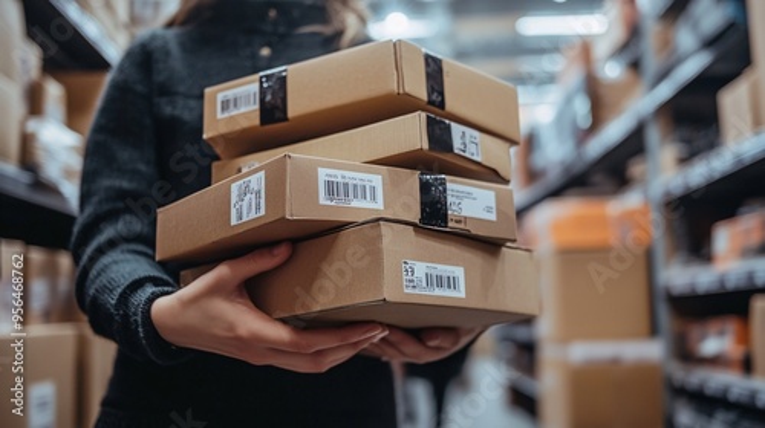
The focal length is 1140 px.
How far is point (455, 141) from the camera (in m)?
0.936
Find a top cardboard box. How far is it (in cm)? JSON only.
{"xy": [354, 97], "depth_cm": 93.5}
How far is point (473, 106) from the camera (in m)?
0.983
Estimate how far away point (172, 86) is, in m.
1.018
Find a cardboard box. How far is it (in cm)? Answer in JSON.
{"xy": [325, 207], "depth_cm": 85.9}
